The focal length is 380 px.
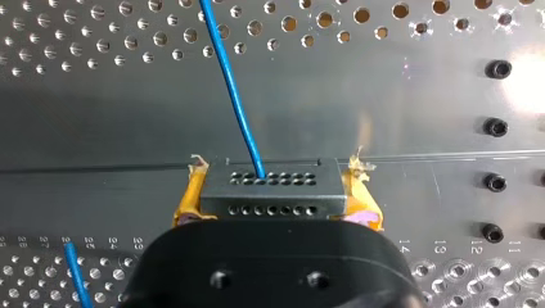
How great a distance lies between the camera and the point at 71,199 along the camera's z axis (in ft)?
0.91

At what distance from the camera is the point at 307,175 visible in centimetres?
11.8

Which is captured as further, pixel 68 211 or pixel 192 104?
pixel 68 211

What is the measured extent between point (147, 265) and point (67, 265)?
25.7 cm

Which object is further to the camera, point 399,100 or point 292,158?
point 292,158

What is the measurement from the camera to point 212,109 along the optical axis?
9.44 inches

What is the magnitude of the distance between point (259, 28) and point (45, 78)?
0.15 meters

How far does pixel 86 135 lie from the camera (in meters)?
0.26

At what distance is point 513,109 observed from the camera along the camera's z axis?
204 mm

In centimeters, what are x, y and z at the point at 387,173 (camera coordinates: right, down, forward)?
(6.8, 0.9, 22.5)

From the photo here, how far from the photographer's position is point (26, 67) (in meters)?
0.26

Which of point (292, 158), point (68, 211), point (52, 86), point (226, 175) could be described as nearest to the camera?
point (226, 175)

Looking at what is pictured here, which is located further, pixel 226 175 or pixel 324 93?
pixel 324 93

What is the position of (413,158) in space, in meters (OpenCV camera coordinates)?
(0.081, 0.000, 0.220)

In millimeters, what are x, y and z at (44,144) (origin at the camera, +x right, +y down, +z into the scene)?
(-160, -10, 272)

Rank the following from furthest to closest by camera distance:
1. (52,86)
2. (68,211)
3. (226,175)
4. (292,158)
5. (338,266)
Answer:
1. (68,211)
2. (52,86)
3. (292,158)
4. (226,175)
5. (338,266)

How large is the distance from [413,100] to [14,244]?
307mm

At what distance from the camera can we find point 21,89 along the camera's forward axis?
26.6 centimetres

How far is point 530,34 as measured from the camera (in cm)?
19.4

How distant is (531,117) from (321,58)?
4.52 inches

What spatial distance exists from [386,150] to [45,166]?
0.768ft

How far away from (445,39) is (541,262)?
0.451ft

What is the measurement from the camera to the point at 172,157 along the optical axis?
253 mm
